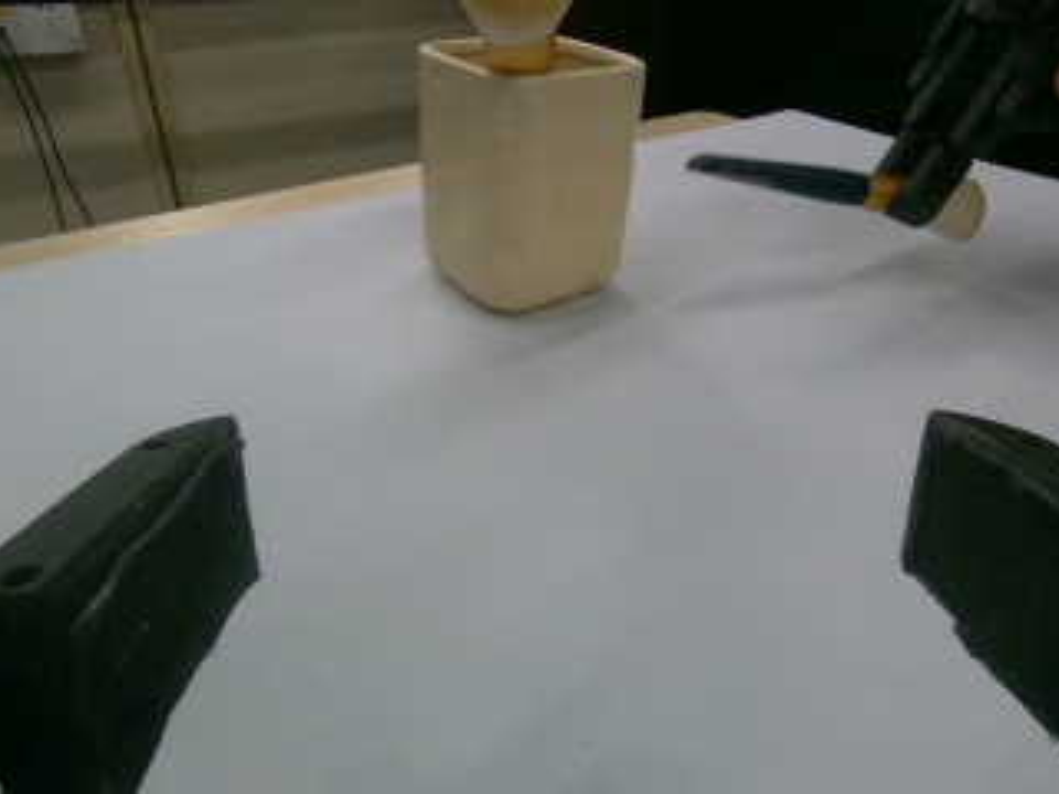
Is the brush at 835,186 closer to the image's right edge than to its left edge?
=> Yes.
To reach the brush at 835,186 from the image centre, should the gripper move away from or towards the image's right edge?
=> Towards.
